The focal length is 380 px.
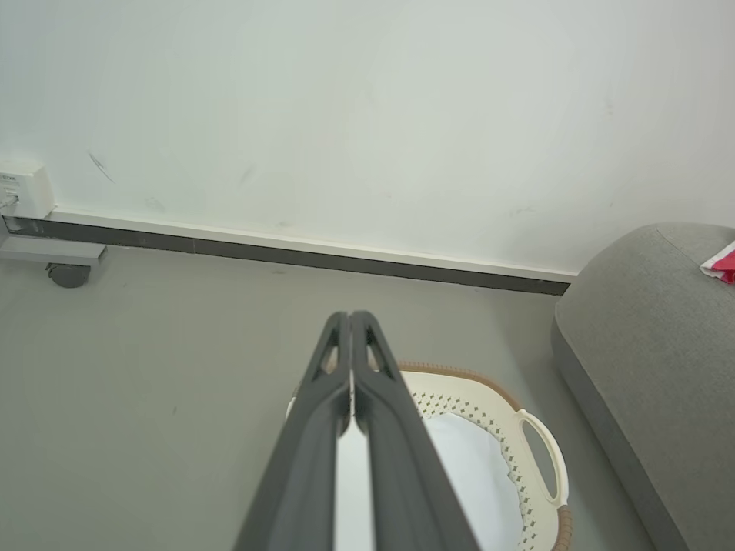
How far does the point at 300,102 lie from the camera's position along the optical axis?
633mm

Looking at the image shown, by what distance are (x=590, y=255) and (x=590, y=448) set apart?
0.454 metres

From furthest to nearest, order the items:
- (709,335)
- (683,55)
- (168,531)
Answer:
(683,55) > (709,335) > (168,531)

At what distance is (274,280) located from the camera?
0.777m

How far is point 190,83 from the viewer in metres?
0.595

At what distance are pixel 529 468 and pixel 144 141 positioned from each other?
2.532 feet

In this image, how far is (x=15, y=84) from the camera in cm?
55.8

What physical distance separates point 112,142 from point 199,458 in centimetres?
55.4

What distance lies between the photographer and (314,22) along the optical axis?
1.864 feet

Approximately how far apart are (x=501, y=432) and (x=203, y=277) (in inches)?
23.49

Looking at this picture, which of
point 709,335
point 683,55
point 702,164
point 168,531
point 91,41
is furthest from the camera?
point 702,164

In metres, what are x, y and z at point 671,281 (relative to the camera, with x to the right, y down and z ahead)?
(0.407, 0.008, 0.517)

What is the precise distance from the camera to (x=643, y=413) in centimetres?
50.8

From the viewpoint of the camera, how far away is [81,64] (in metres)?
0.558

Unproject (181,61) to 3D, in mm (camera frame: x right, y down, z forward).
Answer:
(-292, -336, 576)

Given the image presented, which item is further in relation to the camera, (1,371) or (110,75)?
(110,75)

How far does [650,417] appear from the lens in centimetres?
49.7

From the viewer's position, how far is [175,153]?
658 millimetres

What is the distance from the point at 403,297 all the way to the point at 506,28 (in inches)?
19.93

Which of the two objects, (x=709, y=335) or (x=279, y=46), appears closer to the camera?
(x=709, y=335)

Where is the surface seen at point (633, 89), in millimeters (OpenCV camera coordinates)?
(461, -322, 676)

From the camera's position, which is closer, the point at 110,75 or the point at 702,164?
the point at 110,75

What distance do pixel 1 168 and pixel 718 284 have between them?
109.8cm
